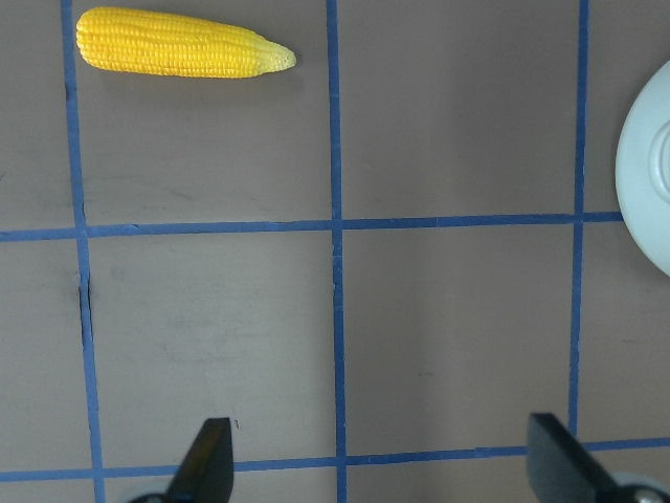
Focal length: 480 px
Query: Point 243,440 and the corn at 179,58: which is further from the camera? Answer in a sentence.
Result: Between the corn at 179,58 and point 243,440, the one that lies farther from the camera is point 243,440.
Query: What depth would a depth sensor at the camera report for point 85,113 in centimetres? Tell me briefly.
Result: Point 85,113 is at a depth of 44.5 centimeters.
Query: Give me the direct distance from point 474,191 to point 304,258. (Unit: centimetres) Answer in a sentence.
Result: Point 304,258 lies at a distance from point 474,191 of about 17.8 centimeters.
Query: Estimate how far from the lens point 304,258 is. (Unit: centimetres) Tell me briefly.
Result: The z-distance from the camera to point 304,258 is 46.7 centimeters.
